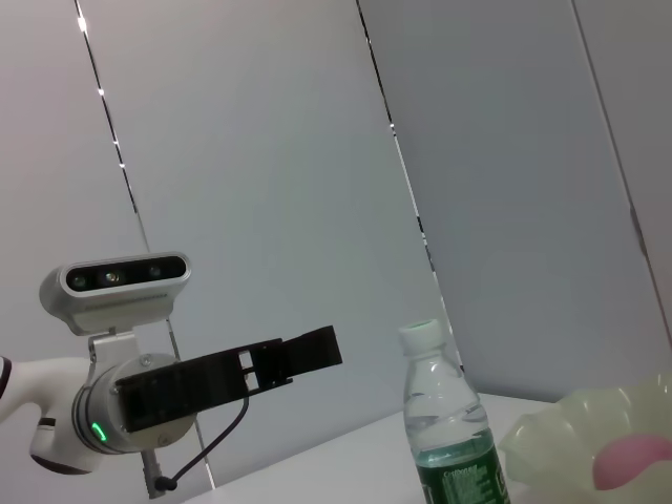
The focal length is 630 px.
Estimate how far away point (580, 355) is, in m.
0.740
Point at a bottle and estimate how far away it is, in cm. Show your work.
Location: (452, 441)
Endpoints: (406, 429), (482, 408)
Apparent size = sqrt((482 - 406)^2 + (429 - 408)^2) = 79 px
Actual size: about 5.6 cm
Distance = focal length * actual size / apparent size = 630 * 5.6 / 79 = 44.7 cm
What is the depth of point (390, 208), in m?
0.973
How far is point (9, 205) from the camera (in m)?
0.786
